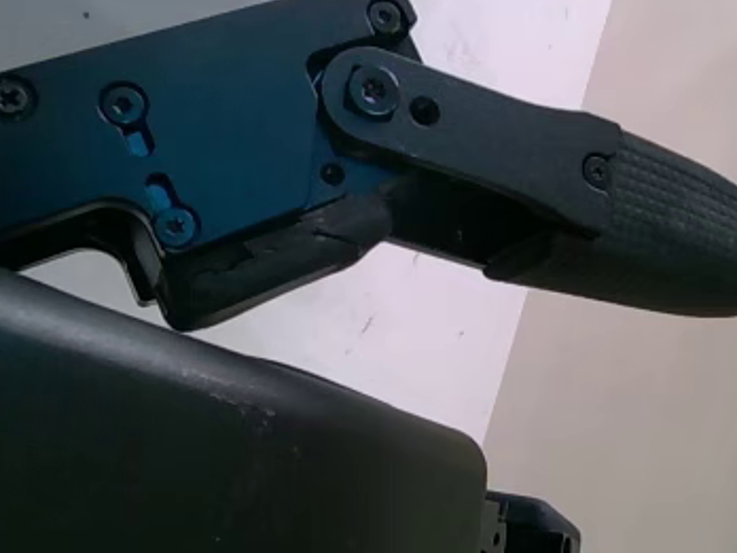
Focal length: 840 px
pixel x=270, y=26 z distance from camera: 8.4 centimeters
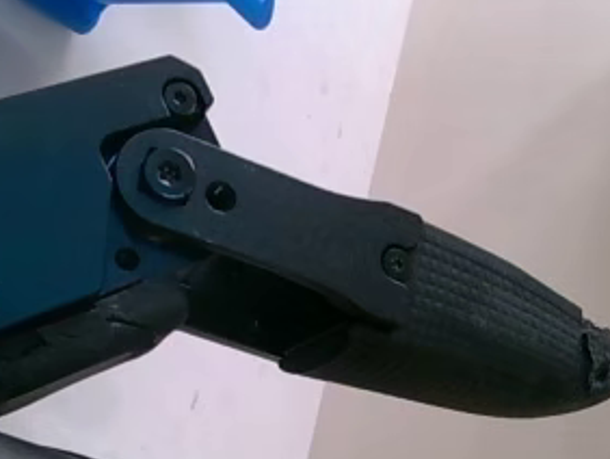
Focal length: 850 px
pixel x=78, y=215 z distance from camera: 8.2 centimeters
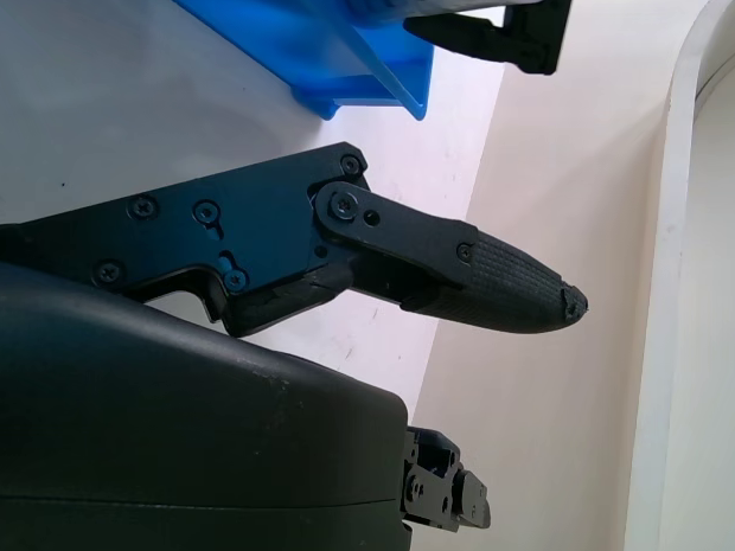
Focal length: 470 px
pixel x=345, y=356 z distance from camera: 36.1 centimeters
